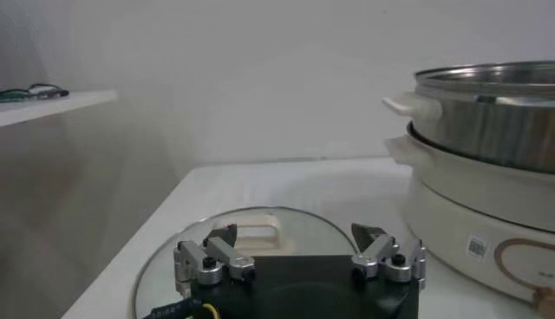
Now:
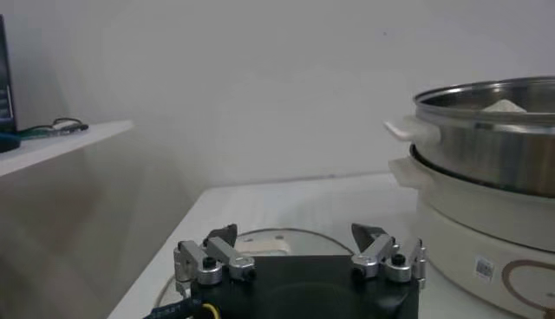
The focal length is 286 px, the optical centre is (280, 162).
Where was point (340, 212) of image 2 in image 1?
[330, 193]
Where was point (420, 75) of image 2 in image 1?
[417, 58]
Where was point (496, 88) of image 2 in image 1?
[497, 71]
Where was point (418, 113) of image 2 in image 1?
[418, 89]
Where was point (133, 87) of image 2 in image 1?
[118, 55]
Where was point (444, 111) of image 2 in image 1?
[447, 84]
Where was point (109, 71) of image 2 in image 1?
[93, 37]
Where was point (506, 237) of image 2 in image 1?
[502, 215]
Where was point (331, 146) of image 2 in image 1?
[324, 127]
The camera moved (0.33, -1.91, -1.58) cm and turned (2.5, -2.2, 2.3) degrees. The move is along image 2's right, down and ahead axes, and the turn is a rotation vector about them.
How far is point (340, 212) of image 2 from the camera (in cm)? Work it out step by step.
Same point in image 1: (330, 193)
Lens distortion: small
Corrected for the turn = (330, 193) rotated by (-2.5, 2.2, -2.3) degrees = (343, 204)
Parallax in y = 204 - 212 = -8 px, too small to triangulate
Estimated depth ≈ 55.3 cm
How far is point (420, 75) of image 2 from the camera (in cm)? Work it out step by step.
Same point in image 1: (417, 58)
Lens distortion: small
Corrected for the turn = (417, 58) rotated by (-2.5, 2.2, -2.3) degrees = (424, 64)
Parallax in y = 64 - 75 = -11 px
Pixels from centre = 64 - 162 = -98 px
Depth = (focal length * move down - pixels from centre * move ahead) / parallax = (286 * (-1.91) - (-98) * (-1.58)) / (-11) = (-546.26 - 154.84) / (-11) = -701.1 / (-11) = 63.7 cm
